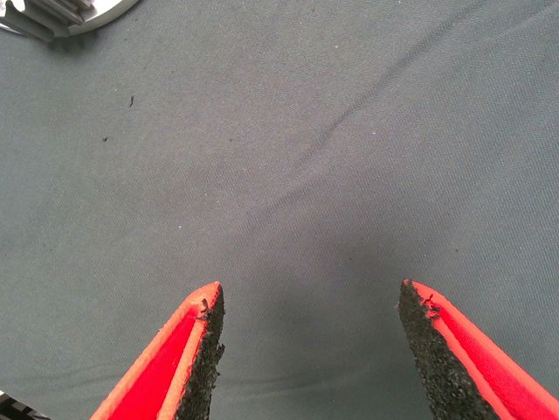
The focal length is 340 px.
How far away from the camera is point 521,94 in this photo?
0.488 ft

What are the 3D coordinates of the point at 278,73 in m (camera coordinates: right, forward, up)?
(-0.002, 0.153, 0.065)

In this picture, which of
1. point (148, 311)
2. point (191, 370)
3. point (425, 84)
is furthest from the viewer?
point (148, 311)

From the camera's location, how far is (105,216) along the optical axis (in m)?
0.166

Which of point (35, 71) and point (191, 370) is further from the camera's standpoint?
point (35, 71)

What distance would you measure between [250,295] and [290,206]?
1.92 inches

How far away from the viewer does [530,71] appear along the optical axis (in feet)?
0.484

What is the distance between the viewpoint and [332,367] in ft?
0.554

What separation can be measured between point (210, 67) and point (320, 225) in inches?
3.52

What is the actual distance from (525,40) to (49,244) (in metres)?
0.244

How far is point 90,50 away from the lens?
0.156 meters

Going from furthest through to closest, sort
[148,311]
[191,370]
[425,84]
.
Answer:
[148,311], [425,84], [191,370]

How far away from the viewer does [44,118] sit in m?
0.161

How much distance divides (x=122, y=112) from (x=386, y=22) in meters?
0.128

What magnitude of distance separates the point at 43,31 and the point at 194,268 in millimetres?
131

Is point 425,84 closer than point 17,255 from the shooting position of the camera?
Yes

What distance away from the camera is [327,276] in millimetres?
164

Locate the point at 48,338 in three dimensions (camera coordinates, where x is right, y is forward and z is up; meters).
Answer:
(-0.123, 0.176, -0.064)

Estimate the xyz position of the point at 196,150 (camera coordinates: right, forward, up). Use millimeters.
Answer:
(-40, 160, 31)

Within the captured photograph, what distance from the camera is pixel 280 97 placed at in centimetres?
15.5

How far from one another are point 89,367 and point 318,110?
0.577ft

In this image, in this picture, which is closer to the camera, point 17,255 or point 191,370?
point 191,370

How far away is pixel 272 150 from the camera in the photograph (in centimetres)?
15.8
